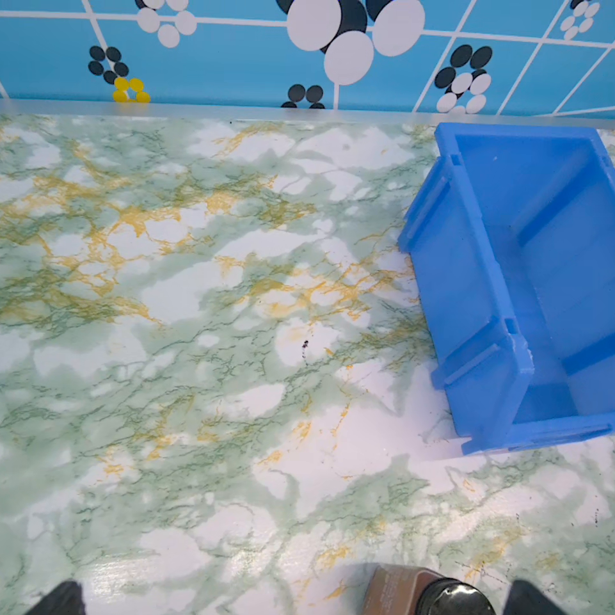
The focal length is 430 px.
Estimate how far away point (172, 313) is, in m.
0.37
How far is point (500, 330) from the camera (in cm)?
29.2
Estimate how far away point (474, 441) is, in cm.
32.9
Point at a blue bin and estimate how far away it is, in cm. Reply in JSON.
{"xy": [569, 350], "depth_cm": 41.3}
